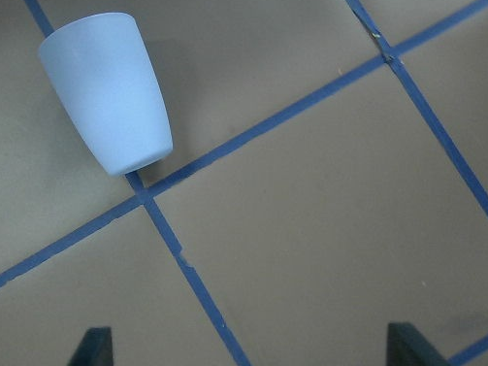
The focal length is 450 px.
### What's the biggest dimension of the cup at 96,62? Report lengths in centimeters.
11.1

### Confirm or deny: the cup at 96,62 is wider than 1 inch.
yes

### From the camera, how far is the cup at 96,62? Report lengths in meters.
0.315

